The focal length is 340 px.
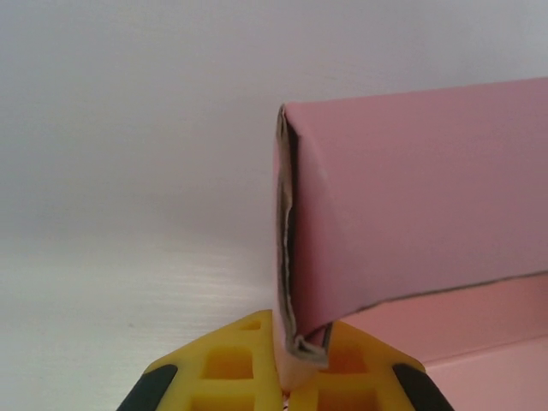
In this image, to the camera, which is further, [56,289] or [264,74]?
[264,74]

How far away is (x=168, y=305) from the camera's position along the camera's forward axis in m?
0.159

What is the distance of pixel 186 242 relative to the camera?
6.41 inches

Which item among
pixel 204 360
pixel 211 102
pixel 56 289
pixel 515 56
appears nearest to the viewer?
pixel 204 360

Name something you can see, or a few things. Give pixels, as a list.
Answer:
- paper box (411,197)

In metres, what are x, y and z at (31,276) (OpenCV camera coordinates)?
(-0.105, 0.031, 0.146)

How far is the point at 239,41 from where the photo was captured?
0.175 metres

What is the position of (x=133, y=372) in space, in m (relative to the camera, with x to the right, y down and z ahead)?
(-0.064, 0.077, 0.153)

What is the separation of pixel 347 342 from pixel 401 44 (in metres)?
0.189

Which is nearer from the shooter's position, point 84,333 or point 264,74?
point 84,333

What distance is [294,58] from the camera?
182mm

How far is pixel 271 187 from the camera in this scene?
0.174 meters

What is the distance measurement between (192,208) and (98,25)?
0.098 meters

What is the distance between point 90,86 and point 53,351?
0.121m

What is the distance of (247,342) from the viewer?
0.072 meters

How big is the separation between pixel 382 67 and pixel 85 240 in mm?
183

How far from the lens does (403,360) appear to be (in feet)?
0.212

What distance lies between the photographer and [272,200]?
0.174 metres
